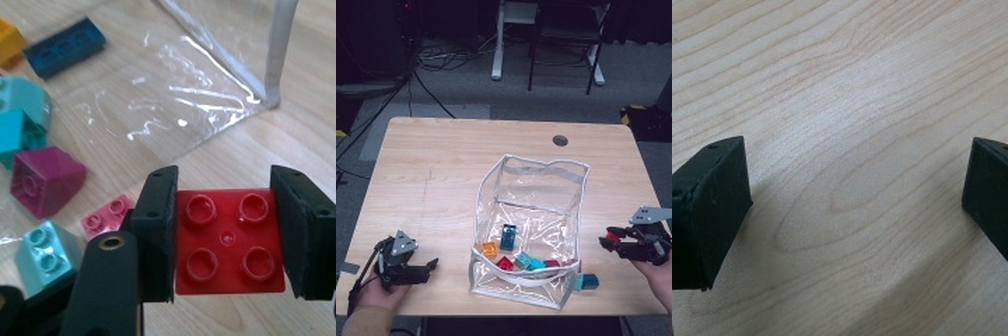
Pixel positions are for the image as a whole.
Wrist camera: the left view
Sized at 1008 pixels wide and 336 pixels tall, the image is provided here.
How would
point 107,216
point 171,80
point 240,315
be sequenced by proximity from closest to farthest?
point 240,315
point 107,216
point 171,80

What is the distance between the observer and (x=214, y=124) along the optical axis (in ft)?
0.720

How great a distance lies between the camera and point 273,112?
217 mm

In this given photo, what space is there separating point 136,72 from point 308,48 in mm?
144

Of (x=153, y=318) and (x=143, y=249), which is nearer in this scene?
(x=143, y=249)

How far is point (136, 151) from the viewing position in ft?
0.717

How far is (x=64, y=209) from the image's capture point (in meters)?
0.206

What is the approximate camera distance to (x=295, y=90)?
8.80 inches

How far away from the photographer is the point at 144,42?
0.269 meters

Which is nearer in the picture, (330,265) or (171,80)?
(330,265)

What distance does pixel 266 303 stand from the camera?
162 millimetres

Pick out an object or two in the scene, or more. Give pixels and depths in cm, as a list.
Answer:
- pink brick [105,214]: 18.9 cm
- red four-stud brick [228,242]: 9.0 cm

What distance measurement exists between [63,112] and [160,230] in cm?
19.8

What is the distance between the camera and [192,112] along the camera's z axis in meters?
0.227

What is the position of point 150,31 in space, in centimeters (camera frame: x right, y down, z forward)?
(-1.5, -12.2, 27.4)

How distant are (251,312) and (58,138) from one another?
17.7 centimetres

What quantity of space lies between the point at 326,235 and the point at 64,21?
30.6 centimetres

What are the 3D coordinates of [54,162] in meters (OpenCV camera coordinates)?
(-0.070, -0.003, 0.197)
